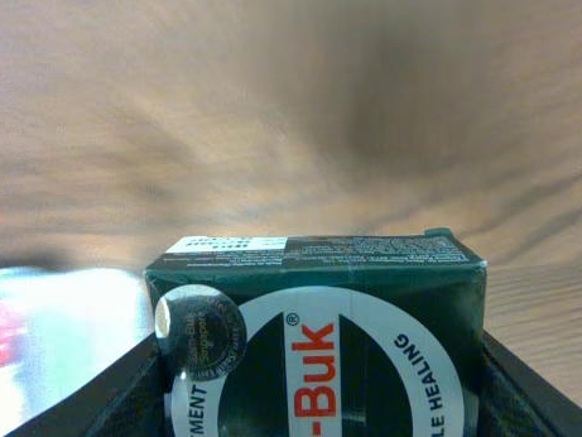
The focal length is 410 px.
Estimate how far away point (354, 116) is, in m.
0.239
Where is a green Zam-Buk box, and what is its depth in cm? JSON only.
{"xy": [349, 360], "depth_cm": 7.2}
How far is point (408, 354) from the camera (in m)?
0.072
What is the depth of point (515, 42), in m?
0.241
